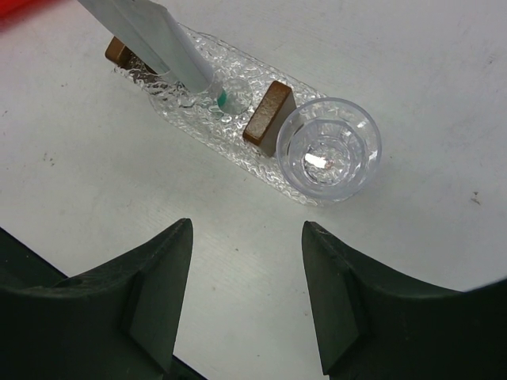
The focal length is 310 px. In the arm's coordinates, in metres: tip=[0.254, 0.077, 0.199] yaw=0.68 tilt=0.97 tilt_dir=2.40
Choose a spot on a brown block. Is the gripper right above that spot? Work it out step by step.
Brown block: pixel (277, 104)
Where the gripper would land: (285, 220)
Error right in the picture: about 0.002 m
Error up in the picture: about 0.103 m
Picture right, in the arm's axes = (cos(yaw), sin(yaw)) = (cos(0.68), sin(0.68)) = (0.778, 0.629)
Picture up, in the arm's axes = (-sin(yaw), cos(yaw)) = (-0.629, 0.778)
Move = error right * picture right + error up * picture up = 0.002 * (0.778, 0.629) + 0.103 * (-0.629, 0.778) = (-0.063, 0.081) m
Goal = tip + move = (0.254, 0.077) + (-0.063, 0.081) = (0.191, 0.158) m
Distance to move = sqrt((-0.063)^2 + 0.081^2) = 0.103 m
Lined up (within 0.02 m)? 0.103 >= 0.02, so no
